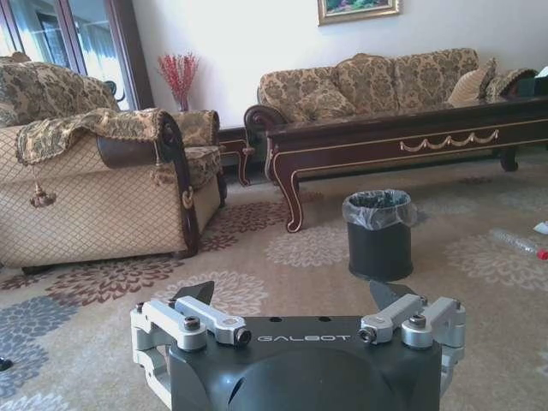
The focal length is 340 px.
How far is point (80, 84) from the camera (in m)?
1.877
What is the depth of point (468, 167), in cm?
259.7
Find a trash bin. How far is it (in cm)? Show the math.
Location: (381, 216)
Opposite edges: (348, 239), (410, 233)
Size in the image = √((410 − 348)² + (239 − 233)²) = 62 px
Real size ≈ 20.2 cm
Depth = focal length × real size / size in the image = 340 × 20.2 / 62 = 110.8 cm
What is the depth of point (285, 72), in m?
3.205
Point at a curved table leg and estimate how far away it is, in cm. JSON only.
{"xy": [509, 163], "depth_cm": 231.5}
